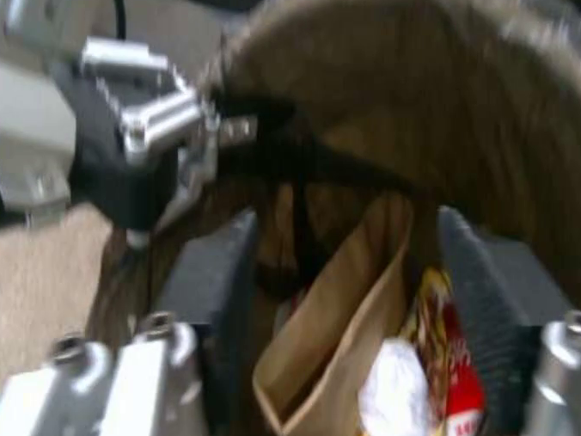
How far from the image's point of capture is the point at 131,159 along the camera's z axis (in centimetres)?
19.8

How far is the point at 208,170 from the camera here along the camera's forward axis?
231mm

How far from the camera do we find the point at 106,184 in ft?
0.659

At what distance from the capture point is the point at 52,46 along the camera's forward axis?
0.183 meters

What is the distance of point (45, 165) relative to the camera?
18.7 cm

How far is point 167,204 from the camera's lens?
0.219 meters

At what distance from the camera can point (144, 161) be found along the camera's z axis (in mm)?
199

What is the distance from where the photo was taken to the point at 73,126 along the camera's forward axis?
7.50 inches

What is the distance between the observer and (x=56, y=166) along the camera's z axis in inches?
7.49
